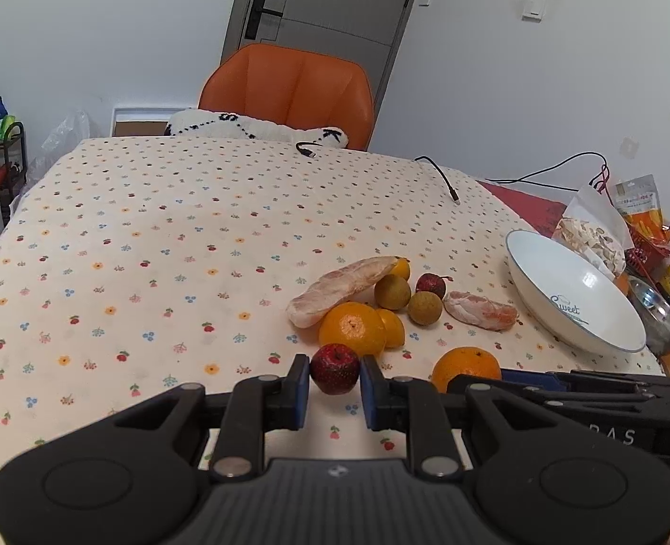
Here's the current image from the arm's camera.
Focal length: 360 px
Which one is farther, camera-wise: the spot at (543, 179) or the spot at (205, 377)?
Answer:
spot at (543, 179)
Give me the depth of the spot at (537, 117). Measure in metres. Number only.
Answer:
0.958
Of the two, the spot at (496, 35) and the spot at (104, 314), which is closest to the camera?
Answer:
spot at (104, 314)
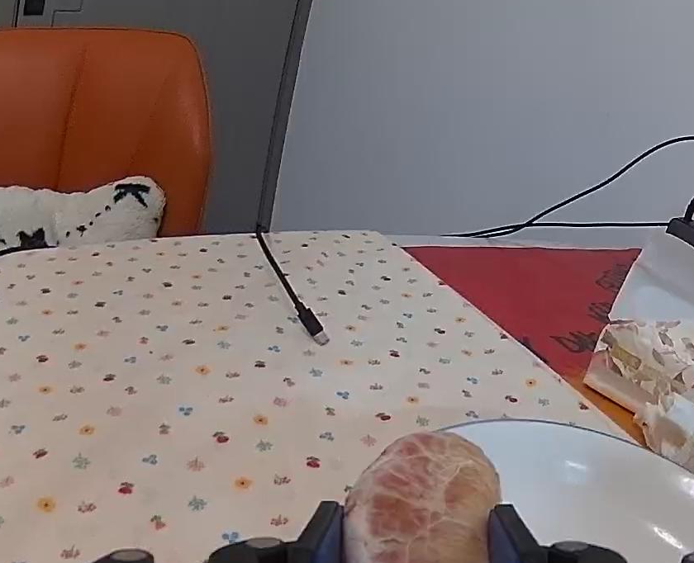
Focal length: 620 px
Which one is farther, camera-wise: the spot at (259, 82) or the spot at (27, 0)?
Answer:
spot at (259, 82)
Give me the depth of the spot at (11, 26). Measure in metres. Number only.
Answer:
1.282
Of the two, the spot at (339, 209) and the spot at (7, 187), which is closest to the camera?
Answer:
spot at (7, 187)
